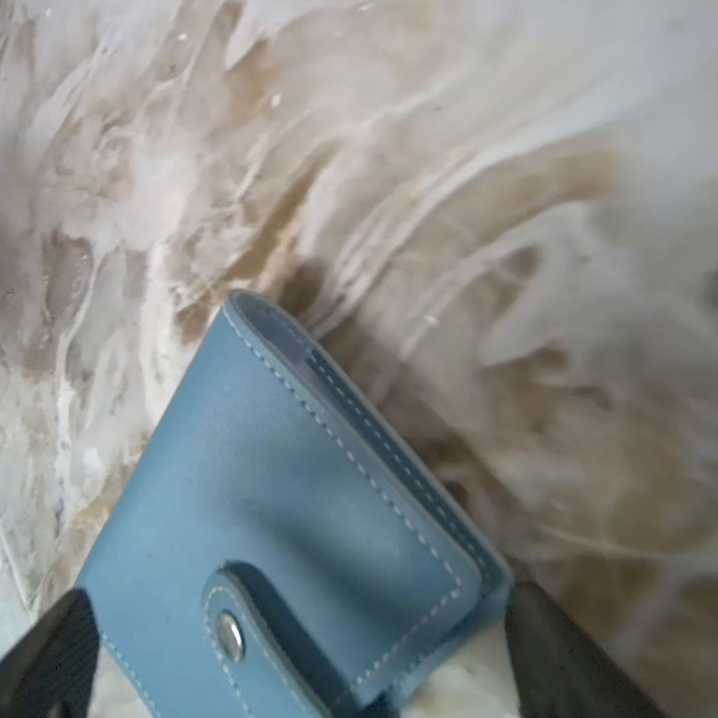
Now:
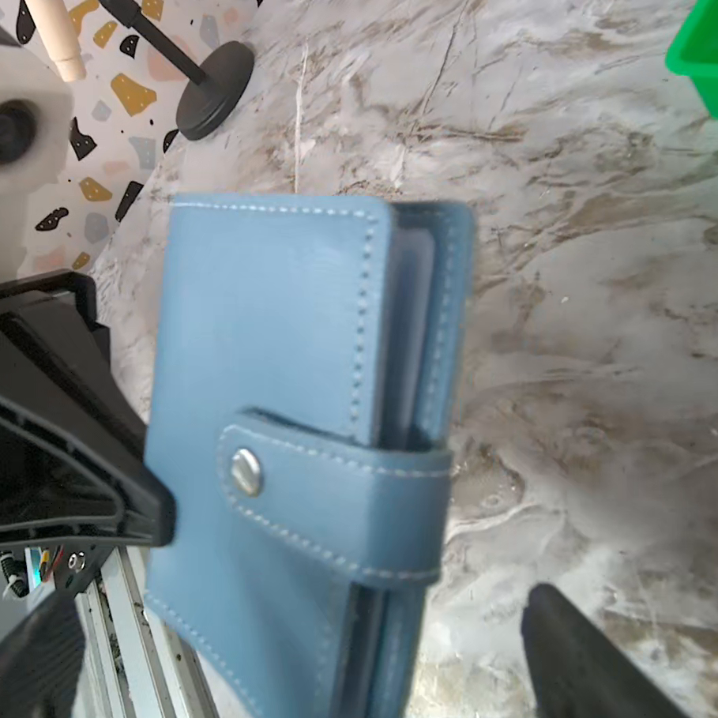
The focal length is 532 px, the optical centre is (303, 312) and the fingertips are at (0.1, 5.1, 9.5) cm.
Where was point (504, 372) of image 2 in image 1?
[40, 140]
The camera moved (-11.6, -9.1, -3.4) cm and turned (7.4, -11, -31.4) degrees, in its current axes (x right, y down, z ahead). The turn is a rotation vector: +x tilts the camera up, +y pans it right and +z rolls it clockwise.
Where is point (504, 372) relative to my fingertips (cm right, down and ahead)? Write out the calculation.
Match in image 1: (40, 140)
Lens distortion: small
With the camera's turn undone = (40, 140) rotated by (-7.4, 11, 31.4) degrees = (257, 143)
Parallax in x = 257 - 504 = -247 px
Pixels from centre = 257 - 303 = -46 px
Depth = (focal length · move right - pixels from centre · move ahead) / parallax = (532 · (-11.6) - (-46) · (-3.4)) / (-247) = (-6171.2 - 156.4) / (-247) = -6327.6 / (-247) = 25.6 cm
Right of the camera ≈ 9.7 cm
Down from the camera ≈ 2.7 cm
Offset = (right, down, depth) - fingertips = (9.7, 2.7, 25.6) - (0.1, 5.1, 9.5) = (9.6, -2.4, 16.1) cm
Between the fingers? no
